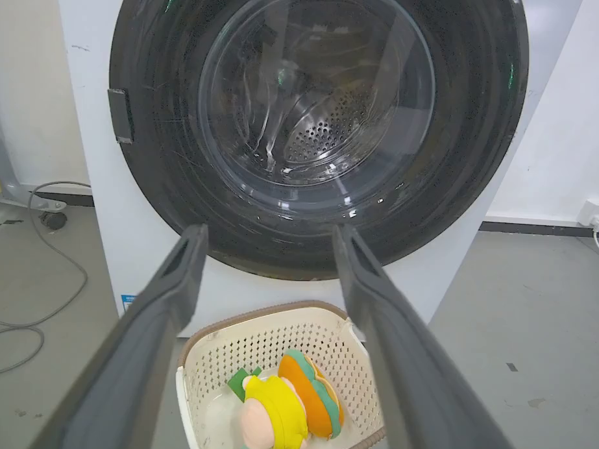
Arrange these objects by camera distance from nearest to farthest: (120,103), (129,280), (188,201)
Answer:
(120,103), (188,201), (129,280)

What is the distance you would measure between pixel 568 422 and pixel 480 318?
0.863 feet

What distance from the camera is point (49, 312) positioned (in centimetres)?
66.3

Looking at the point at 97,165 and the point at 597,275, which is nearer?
the point at 97,165

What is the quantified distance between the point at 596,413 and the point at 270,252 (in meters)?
0.741

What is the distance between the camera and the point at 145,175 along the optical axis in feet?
1.326

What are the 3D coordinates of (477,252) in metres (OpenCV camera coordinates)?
(0.590, 0.095, 1.089)

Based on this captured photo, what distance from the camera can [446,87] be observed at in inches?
15.47

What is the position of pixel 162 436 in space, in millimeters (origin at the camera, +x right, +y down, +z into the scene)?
(-222, 345, 500)

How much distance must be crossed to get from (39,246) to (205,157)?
740mm

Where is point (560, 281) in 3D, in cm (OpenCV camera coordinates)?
(80.2, 17.7, 100.8)

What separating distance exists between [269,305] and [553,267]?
100.3cm

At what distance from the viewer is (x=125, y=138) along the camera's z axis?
1.209 ft

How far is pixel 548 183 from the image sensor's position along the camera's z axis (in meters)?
1.140

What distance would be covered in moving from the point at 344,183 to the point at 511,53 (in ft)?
0.855

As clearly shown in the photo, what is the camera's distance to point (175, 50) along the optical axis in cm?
34.6

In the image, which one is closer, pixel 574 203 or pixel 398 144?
pixel 398 144

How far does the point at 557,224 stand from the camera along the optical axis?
4.017 ft

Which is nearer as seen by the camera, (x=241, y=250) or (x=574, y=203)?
(x=241, y=250)

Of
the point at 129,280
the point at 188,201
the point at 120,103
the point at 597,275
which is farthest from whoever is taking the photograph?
the point at 597,275

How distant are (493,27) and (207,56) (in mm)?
323

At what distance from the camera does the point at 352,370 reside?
0.552 metres

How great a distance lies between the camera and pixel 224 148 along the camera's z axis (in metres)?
0.456
